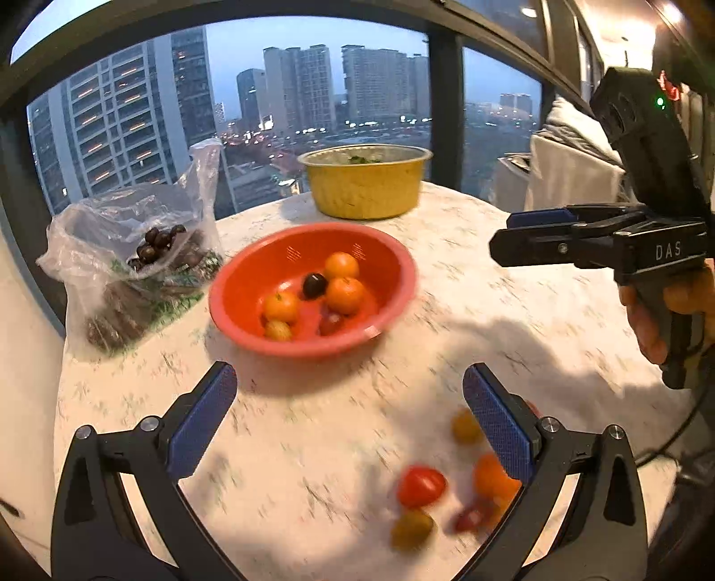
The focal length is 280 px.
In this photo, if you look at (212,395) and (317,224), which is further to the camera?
(317,224)

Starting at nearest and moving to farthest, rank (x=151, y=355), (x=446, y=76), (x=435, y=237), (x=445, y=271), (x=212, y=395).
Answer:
1. (x=212, y=395)
2. (x=151, y=355)
3. (x=445, y=271)
4. (x=435, y=237)
5. (x=446, y=76)

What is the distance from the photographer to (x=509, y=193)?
2.981ft

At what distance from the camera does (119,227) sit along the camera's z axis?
0.273 m

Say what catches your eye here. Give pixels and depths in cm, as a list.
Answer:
- round marble table (491,313): 26.7 cm
- red tomato (421,486): 12.8 cm
- dark plum (315,284): 29.8 cm

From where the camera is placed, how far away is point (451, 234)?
401 millimetres

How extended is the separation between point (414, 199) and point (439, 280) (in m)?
0.202

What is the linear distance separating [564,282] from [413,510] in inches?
13.12

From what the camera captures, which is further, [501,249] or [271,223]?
[271,223]

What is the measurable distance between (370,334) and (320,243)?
171 mm

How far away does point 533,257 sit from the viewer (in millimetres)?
114

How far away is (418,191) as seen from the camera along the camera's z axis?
1.495 ft

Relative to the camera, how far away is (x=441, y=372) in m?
0.221

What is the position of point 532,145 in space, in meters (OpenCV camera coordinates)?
(0.617, -0.480, 0.687)

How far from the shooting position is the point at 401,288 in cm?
23.2

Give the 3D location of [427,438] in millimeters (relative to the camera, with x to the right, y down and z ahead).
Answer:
(58, 112, 177)

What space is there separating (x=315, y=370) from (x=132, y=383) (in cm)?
21.0

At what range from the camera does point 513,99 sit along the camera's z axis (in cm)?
96.2
